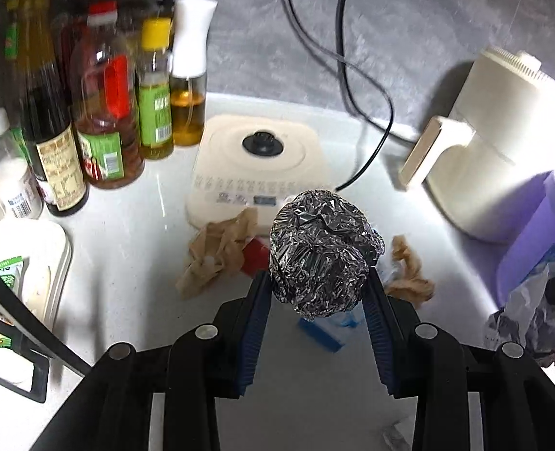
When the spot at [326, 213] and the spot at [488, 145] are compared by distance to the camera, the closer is the spot at [326, 213].
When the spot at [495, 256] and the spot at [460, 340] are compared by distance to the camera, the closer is the spot at [460, 340].
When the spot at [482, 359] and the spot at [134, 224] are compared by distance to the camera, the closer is the spot at [482, 359].
